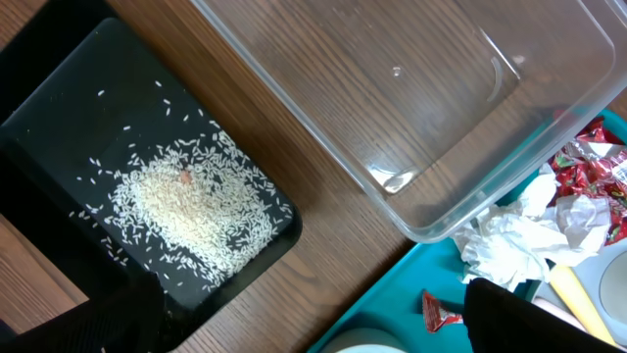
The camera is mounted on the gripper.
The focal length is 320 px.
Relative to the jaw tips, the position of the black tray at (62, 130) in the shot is higher.
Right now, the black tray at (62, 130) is 313 millimeters from the gripper tips.
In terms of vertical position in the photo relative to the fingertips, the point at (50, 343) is further down.
